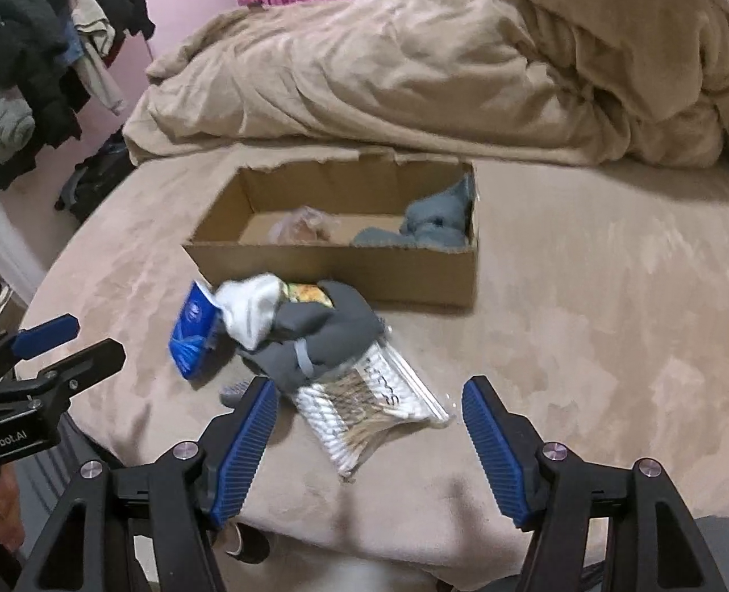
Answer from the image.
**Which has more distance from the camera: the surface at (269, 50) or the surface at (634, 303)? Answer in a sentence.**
The surface at (269, 50) is farther.

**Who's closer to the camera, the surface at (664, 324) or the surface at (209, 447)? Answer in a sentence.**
The surface at (209, 447) is closest.

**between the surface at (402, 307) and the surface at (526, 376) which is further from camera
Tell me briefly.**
Probably the surface at (402, 307).

